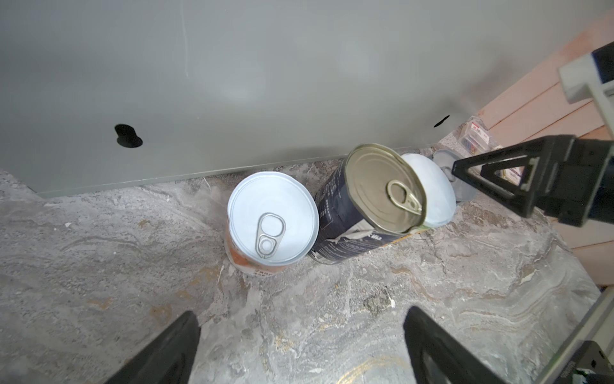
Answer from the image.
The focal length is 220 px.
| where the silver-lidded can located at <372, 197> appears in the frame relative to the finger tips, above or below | above |
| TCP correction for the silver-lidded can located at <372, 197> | right by 0.053 metres, then up by 0.017 metres |
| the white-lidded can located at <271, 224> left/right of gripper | left |
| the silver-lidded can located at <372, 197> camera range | 0.157 metres |
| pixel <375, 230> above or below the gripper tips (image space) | above |
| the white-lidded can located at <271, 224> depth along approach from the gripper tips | 0.082 metres |
